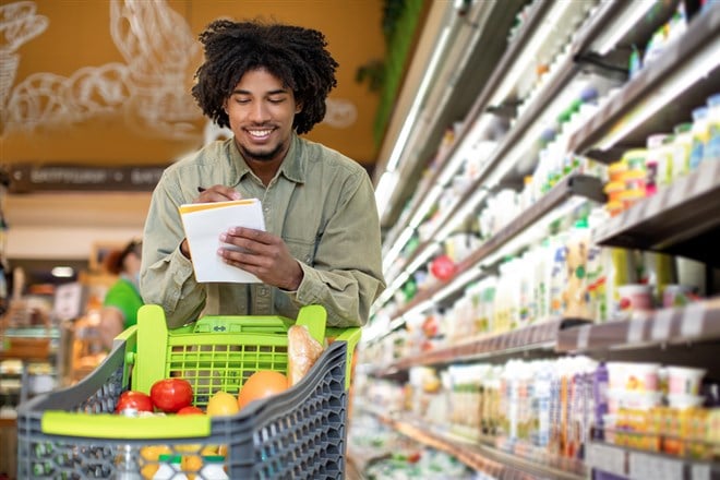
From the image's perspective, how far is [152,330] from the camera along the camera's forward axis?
202cm

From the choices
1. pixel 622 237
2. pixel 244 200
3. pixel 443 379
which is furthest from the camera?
pixel 443 379

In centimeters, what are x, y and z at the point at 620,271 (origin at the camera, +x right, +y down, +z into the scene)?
(66, 8, 272)

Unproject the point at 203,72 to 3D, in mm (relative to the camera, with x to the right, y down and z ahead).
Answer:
(-312, -333, 2125)

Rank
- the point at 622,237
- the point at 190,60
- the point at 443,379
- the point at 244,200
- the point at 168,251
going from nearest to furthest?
the point at 244,200 → the point at 168,251 → the point at 622,237 → the point at 190,60 → the point at 443,379

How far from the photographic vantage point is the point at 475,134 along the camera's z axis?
471cm

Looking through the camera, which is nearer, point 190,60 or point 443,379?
point 190,60

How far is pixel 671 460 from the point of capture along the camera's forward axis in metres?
1.68

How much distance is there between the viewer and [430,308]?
7.40m

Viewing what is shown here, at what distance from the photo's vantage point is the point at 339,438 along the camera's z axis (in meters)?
1.85

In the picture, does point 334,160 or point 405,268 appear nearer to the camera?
point 334,160

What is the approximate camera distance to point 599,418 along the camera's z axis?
266cm

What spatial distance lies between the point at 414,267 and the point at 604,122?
457 centimetres

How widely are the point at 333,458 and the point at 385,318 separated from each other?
313 inches

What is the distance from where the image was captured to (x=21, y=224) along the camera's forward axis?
11.6m

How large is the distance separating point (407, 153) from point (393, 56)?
0.66 meters

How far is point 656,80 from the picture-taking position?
7.29 ft

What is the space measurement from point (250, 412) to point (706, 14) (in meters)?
1.08

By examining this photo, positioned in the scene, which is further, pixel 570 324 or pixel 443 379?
pixel 443 379

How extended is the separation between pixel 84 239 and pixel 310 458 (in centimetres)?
1039

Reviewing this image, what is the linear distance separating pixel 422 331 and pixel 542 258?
10.9ft

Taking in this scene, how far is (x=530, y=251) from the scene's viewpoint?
4609 mm

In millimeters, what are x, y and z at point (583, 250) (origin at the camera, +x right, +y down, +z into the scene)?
(662, 31, 3166)
